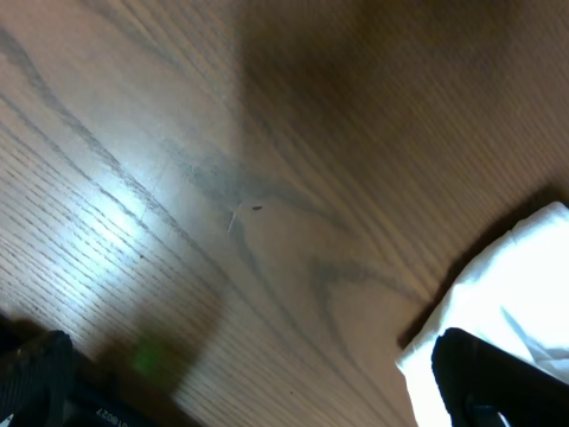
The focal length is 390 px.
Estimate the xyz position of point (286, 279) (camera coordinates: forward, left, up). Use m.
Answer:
(0.266, -0.001, -0.045)

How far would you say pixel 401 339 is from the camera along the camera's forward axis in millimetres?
294

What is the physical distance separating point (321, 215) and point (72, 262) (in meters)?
0.17

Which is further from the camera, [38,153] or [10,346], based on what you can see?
[10,346]

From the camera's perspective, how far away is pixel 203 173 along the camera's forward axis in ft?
0.78

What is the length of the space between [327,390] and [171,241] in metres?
0.17

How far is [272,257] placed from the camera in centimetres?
26.0

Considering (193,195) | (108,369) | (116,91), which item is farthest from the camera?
(108,369)

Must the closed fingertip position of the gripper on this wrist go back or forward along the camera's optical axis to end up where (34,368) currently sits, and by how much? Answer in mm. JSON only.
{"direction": "back", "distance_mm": 20}

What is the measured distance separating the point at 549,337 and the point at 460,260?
10.1 centimetres

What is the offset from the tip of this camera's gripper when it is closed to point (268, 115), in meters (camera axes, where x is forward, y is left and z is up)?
(0.137, 0.002, 0.093)

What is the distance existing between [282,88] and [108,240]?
0.14 m

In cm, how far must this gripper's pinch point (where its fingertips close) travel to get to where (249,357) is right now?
20.0

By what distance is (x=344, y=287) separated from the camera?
0.899 ft

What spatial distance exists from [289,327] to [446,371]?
193mm

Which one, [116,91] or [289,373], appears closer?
[116,91]

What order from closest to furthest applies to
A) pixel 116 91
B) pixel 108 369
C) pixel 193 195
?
pixel 116 91, pixel 193 195, pixel 108 369

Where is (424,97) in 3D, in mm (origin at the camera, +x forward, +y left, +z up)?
(242, -85, 71)

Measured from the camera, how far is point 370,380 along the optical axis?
30.2 cm

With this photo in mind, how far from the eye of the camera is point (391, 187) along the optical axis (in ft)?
0.84

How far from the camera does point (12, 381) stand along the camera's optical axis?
2.67 inches

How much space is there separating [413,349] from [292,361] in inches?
3.57

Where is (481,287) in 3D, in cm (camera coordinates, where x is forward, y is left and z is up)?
(28.4, -13.9, -5.3)

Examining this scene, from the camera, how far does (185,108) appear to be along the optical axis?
0.733 feet

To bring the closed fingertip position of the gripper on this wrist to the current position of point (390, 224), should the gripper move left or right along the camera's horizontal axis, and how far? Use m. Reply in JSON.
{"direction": "right", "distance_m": 0.079}

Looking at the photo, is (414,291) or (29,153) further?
(414,291)

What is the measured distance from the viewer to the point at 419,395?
0.987ft
